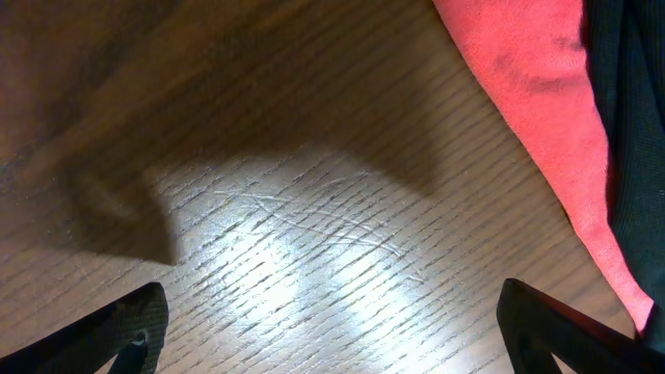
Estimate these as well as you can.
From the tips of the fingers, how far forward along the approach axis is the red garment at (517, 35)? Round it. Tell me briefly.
Something like 4 cm.

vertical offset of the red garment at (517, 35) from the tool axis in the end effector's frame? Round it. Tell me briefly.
You'd move 7 cm up.

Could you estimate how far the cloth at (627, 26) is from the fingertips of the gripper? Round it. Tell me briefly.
About 12 cm straight-line.

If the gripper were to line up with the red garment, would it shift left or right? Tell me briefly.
Hmm, right.

